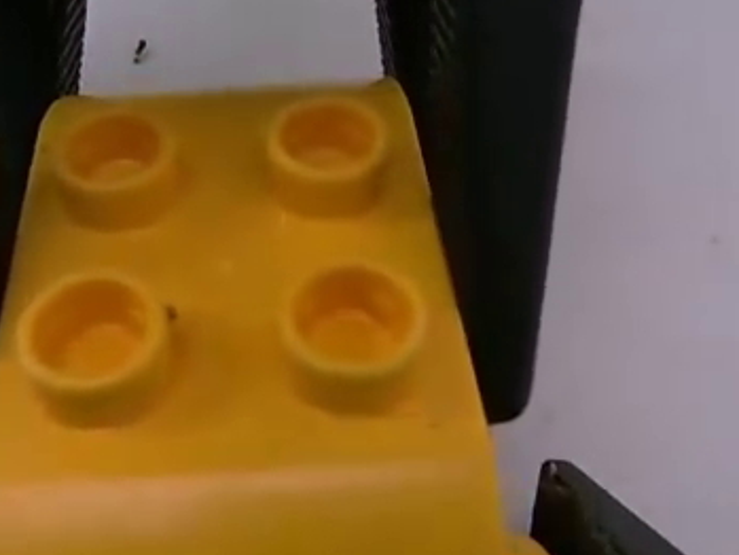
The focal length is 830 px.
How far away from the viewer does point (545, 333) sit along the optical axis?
5.02 inches

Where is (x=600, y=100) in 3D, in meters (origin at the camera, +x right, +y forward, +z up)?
(0.043, 0.160, 0.033)

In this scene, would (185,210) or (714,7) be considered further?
(714,7)

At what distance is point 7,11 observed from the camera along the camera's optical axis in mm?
70

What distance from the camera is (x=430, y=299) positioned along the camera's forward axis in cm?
6.1

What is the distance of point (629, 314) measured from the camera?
130mm

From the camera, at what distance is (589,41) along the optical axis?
171 millimetres

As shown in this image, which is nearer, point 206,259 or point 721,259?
point 206,259

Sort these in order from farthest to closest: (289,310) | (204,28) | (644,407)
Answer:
(204,28) > (644,407) > (289,310)

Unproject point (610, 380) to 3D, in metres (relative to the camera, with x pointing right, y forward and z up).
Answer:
(0.034, 0.123, -0.014)

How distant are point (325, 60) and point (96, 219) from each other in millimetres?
111

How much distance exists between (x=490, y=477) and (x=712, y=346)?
83mm

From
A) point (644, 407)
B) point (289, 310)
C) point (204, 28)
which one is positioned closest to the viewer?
point (289, 310)

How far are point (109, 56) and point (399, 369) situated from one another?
132mm

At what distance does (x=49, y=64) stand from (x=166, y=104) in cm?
2.3

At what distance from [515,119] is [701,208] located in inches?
3.87

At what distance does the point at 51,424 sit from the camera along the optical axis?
53 mm

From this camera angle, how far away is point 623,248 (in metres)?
0.138

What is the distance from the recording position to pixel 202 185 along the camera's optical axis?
0.216 feet

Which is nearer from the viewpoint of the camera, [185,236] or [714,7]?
[185,236]

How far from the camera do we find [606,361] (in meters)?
0.125

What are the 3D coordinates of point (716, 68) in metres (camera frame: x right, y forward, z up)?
(0.067, 0.167, 0.041)
